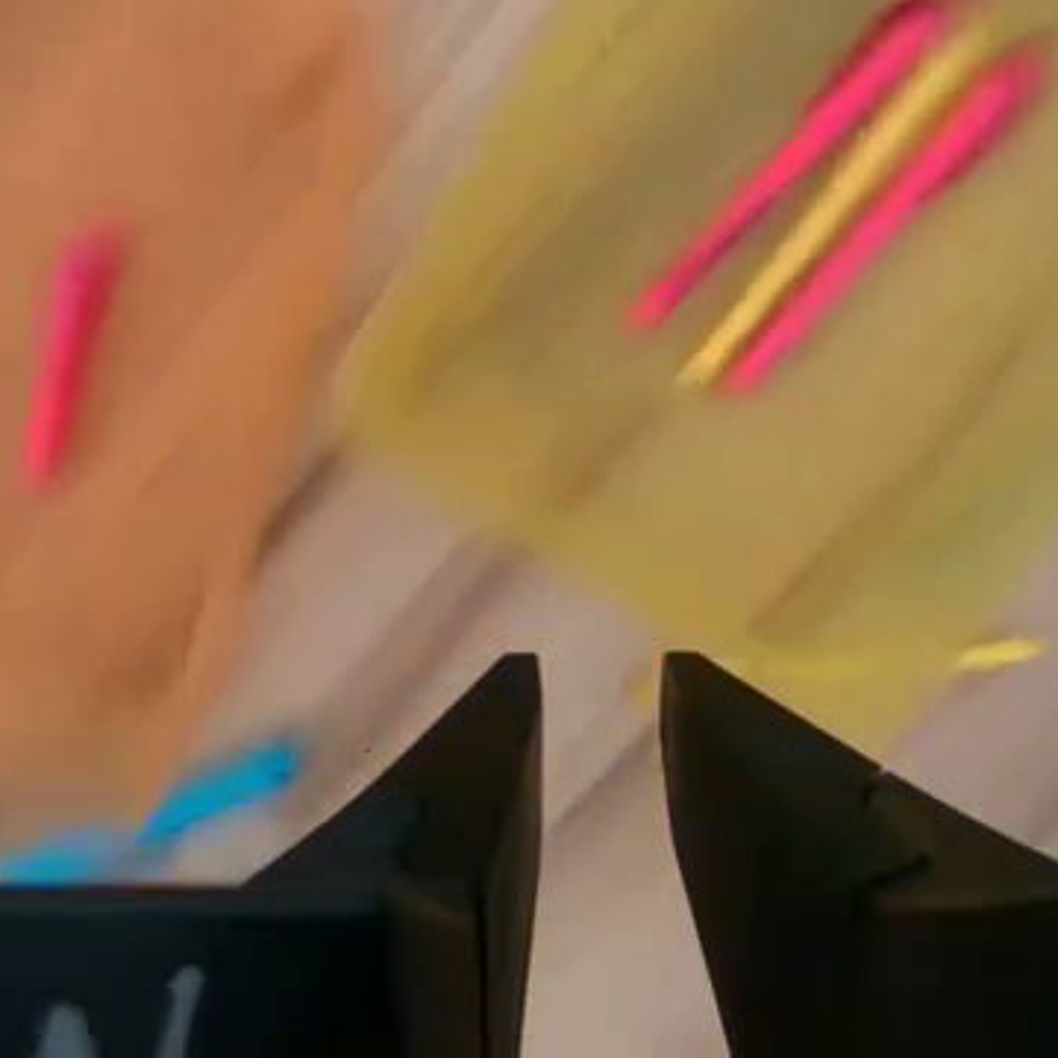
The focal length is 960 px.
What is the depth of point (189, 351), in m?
0.315
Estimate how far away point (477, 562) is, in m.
0.328
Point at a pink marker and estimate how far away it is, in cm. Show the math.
Position in the image: (977, 121)
Endpoints: (723, 380), (1041, 58)
Size in the image = √((1041 - 723)² + (380 - 58)²) = 453 px
Physical size ≈ 14.0 cm
Depth = focal length × physical size / size in the image = 960 × 14.0 / 453 = 29.7 cm
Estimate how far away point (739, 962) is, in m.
0.079
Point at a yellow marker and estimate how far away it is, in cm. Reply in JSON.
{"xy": [880, 151], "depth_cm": 29.6}
